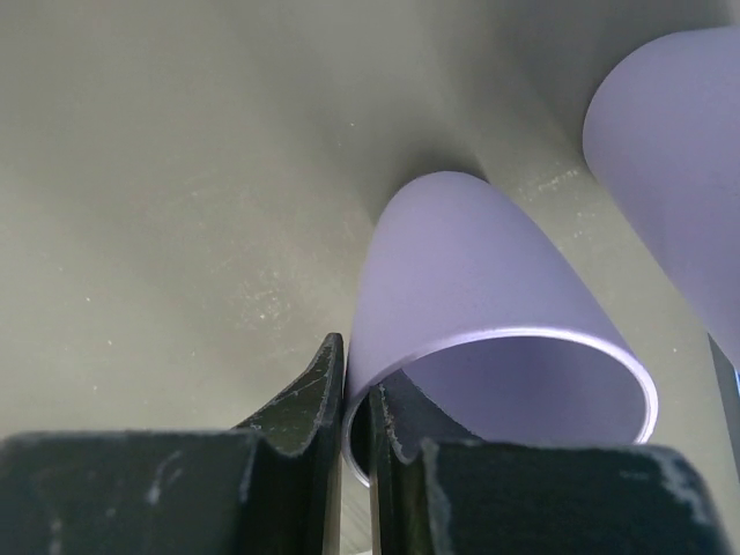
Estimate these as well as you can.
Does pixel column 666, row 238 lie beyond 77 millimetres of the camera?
yep
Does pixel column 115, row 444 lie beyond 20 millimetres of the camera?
yep
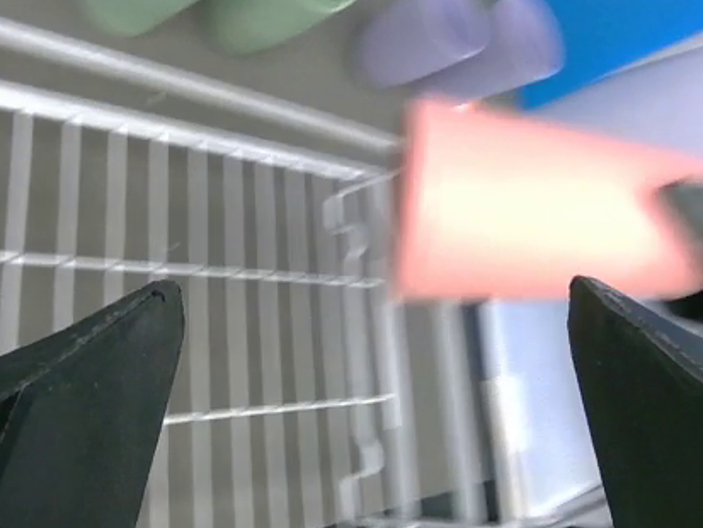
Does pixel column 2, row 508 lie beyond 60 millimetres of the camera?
yep
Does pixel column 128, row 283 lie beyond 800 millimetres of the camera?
nope
